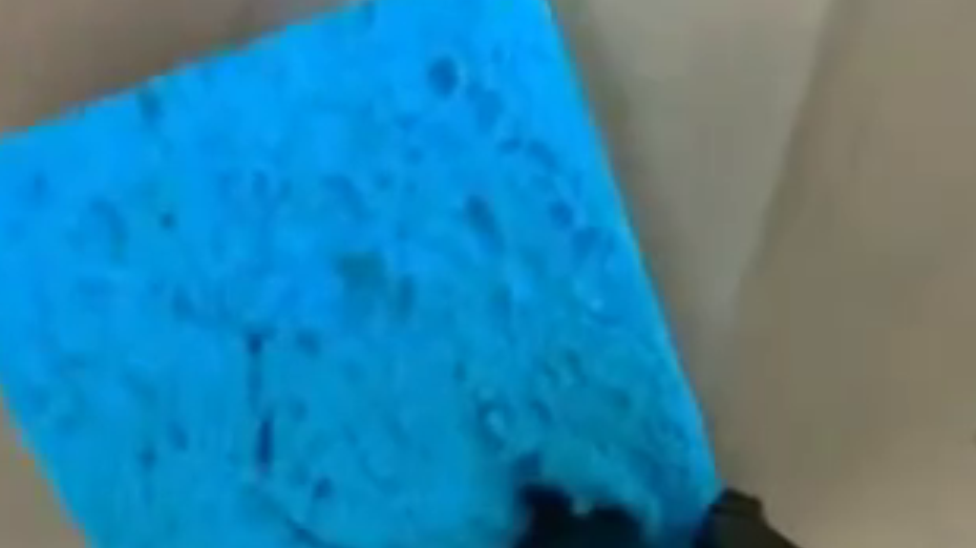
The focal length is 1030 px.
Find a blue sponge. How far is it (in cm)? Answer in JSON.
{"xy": [306, 329], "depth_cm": 9.6}
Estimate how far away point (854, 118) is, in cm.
10.4
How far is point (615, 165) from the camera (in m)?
0.106
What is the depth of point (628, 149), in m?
0.106
